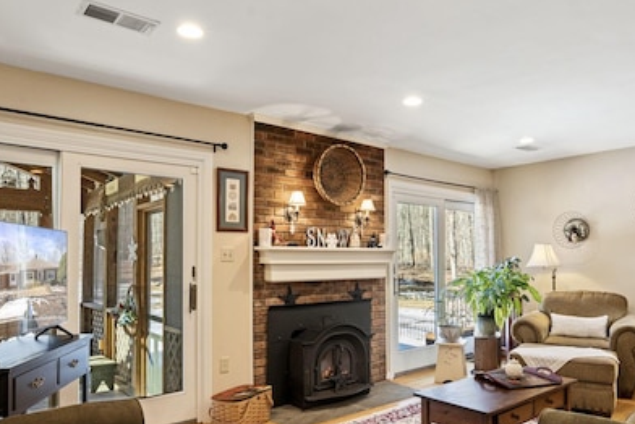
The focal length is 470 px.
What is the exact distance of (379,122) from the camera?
13.9 ft

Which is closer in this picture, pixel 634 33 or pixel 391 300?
pixel 634 33

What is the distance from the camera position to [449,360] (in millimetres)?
4599

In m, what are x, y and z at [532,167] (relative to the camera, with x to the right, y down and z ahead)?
(2.69, -0.54, 5.78)

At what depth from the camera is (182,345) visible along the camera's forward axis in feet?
12.1

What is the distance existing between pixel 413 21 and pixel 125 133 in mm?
2163

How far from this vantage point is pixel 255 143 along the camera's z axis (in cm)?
412

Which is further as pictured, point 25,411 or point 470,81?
point 470,81

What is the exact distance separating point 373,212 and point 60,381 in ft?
10.2

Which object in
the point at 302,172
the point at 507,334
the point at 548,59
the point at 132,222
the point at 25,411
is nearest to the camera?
the point at 25,411

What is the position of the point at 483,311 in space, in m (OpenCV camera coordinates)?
(1.78, 1.07, 4.84)

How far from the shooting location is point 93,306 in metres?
3.44

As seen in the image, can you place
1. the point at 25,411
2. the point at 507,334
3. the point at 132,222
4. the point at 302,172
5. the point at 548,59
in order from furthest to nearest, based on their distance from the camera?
the point at 507,334, the point at 302,172, the point at 132,222, the point at 548,59, the point at 25,411

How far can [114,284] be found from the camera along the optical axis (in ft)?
11.8

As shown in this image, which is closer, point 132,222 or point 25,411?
point 25,411

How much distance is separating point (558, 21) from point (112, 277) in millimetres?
3306

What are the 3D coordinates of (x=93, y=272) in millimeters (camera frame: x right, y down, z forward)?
(-1564, 444, 3451)

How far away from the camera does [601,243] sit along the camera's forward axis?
5058 mm

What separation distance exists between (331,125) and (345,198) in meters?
0.71

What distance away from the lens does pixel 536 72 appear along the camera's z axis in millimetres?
3087

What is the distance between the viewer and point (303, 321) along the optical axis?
417 cm

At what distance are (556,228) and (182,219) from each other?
4.26 meters

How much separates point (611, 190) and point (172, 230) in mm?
4560
